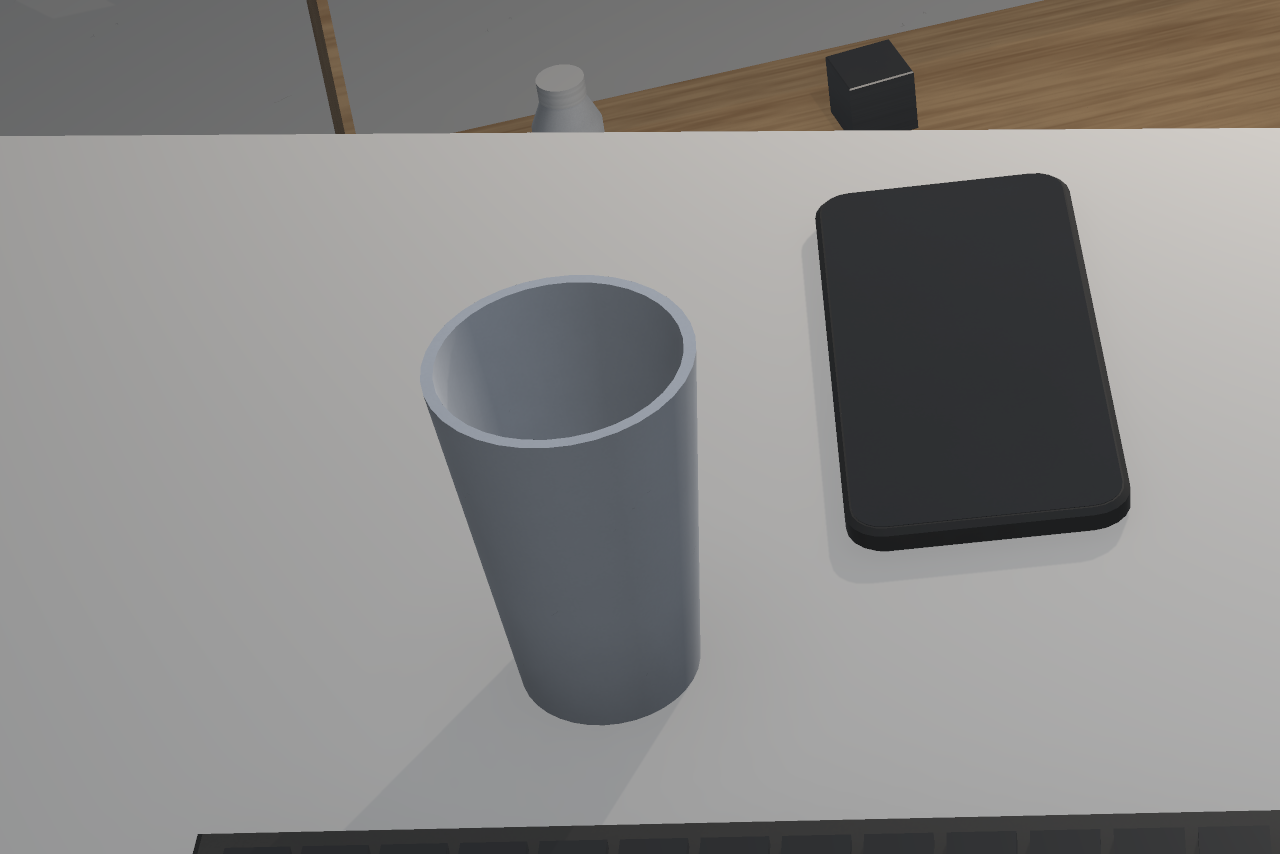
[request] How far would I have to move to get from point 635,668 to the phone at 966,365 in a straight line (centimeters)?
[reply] 15.1 cm
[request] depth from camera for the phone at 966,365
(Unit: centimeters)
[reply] 89.6 cm
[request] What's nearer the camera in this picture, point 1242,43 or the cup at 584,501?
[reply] the cup at 584,501
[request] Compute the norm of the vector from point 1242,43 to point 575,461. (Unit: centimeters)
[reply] 146.4 cm
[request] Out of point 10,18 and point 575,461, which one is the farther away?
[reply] point 10,18
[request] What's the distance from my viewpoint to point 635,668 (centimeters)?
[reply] 80.3 cm
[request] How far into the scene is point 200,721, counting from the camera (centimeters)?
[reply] 83.5 cm
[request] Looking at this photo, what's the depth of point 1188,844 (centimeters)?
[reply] 74.2 cm
